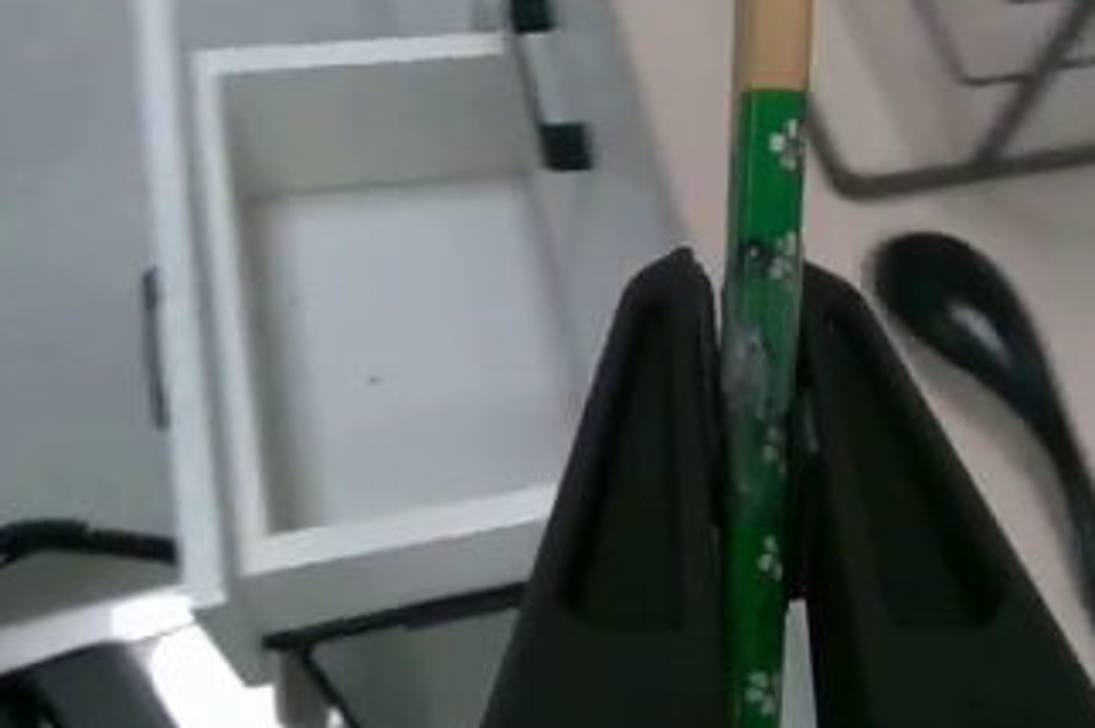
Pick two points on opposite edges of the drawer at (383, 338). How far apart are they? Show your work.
True size: about 33.9 cm
Endpoints: (376, 43), (391, 607)
Size in the image = sqrt((391 - 376)^2 + (607 - 43)^2) = 564 px
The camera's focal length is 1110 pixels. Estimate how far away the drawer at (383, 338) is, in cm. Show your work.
Depth = focal length * true size / size in the image = 1110 * 33.9 / 564 = 66.7 cm
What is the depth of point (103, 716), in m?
0.726
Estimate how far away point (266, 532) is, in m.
0.545
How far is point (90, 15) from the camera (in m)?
1.201
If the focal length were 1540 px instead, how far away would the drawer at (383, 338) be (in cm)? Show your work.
Depth = focal length * true size / size in the image = 1540 * 33.9 / 564 = 92.6 cm
